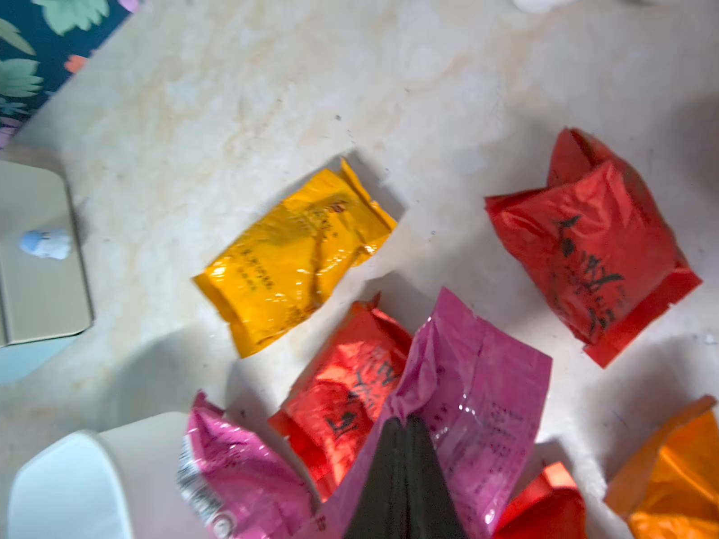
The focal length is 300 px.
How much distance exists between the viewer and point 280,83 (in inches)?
8.81

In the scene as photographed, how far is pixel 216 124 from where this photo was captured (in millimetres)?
254

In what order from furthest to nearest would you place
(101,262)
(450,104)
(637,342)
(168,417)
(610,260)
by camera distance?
(101,262) → (168,417) → (450,104) → (637,342) → (610,260)

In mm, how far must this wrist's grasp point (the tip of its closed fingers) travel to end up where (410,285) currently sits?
93

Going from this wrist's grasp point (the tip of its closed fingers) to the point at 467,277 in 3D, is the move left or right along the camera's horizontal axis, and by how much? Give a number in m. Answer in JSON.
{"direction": "right", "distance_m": 0.050}

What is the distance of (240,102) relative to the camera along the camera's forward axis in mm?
242

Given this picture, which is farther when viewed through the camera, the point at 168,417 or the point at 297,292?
the point at 168,417

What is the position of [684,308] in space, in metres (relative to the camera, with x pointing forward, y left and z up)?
(0.118, -0.140, -0.016)

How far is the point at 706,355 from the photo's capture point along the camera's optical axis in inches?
4.50

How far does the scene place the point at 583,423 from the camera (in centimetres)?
13.5

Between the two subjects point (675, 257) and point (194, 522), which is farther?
point (194, 522)

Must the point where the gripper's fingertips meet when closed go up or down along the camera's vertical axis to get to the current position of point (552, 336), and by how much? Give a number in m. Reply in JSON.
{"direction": "up", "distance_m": 0.019}

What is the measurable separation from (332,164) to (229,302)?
0.102 metres

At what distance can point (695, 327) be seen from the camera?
116 mm

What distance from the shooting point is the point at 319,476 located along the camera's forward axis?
16.5cm

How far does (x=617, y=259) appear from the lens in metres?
0.100

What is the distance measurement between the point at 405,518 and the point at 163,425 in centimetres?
22.8

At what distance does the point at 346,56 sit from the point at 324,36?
0.025m

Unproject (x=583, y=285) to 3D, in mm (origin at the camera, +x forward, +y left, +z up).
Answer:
(105, -84, -5)

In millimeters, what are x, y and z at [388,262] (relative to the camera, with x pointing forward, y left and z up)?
(183, -19, 4)

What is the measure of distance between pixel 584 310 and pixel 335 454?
5.22 inches

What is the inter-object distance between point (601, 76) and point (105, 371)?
17.48 inches

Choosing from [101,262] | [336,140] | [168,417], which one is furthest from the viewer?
[101,262]

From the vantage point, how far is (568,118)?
140 mm

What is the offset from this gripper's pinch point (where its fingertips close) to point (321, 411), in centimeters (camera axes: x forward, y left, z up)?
(6.6, 2.9, -2.0)

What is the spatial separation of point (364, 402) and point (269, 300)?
7.1 centimetres

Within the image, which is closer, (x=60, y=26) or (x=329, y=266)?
(x=329, y=266)
